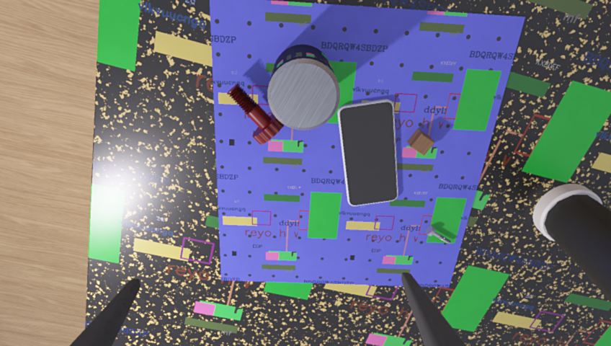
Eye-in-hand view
- How far from the camera would you say the can at (303, 88) is?
- 38.9 cm
- The block at (421, 142) — depth?
- 51.1 cm
- distance the phone at (369, 151) and the bolt at (256, 115)
- 16.1 cm
- What's the distance to the bolt at (256, 115) from the camera position?
- 47.9 cm
- Seen from the camera, which is farther off, the phone at (369, 151) or point (331, 252)?
- point (331, 252)
